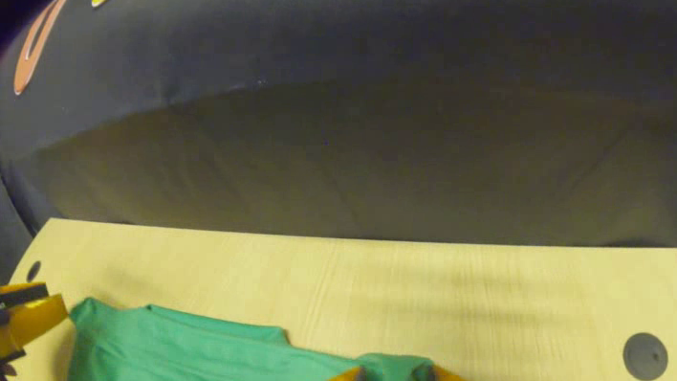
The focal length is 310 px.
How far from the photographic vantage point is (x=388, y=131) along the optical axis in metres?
0.190

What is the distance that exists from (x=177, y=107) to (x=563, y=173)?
0.290 meters

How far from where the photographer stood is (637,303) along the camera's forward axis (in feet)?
0.534

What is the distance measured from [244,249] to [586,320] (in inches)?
13.27

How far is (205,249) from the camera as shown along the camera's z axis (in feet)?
1.024

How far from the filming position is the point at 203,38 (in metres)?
0.158

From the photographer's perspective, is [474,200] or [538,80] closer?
[538,80]

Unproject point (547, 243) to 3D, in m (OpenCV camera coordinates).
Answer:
(0.201, 0.053, 0.243)

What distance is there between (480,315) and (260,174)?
0.217 metres

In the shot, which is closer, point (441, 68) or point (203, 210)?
point (441, 68)

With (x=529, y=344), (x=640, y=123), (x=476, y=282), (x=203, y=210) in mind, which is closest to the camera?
(x=640, y=123)

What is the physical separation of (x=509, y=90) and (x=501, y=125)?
0.093ft

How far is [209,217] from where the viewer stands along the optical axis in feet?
1.020

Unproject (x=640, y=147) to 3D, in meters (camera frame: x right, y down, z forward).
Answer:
(0.210, -0.049, 0.139)

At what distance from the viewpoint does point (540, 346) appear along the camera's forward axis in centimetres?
16.4

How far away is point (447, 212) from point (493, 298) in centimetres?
9.1

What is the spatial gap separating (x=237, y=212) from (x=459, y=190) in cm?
20.6

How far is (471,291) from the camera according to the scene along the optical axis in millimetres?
223

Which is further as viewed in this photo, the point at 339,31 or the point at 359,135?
the point at 359,135

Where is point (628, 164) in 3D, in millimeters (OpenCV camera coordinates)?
(211, -35, 152)

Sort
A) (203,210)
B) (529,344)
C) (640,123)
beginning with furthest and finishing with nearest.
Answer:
(203,210) → (529,344) → (640,123)

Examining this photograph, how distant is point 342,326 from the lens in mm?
214

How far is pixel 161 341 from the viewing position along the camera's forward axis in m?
0.210
